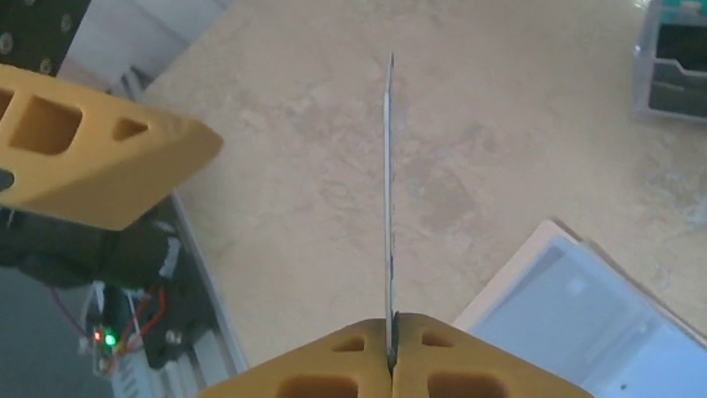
(1) Would the gripper's fingertips be past the card holder seen at (630, 347) after a 4 inches push forward? Yes or no?
Solution: no
(2) Quick check: is the card holder seen at (630, 347) to the left of the end effector? Yes or no?
Solution: no
